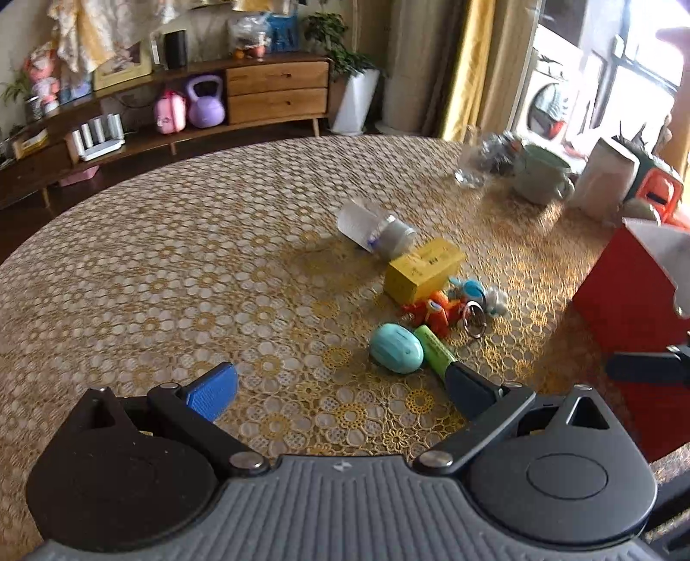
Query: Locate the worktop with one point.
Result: (172, 267)
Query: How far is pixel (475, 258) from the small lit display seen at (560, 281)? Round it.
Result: I can't find the small lit display in this picture.
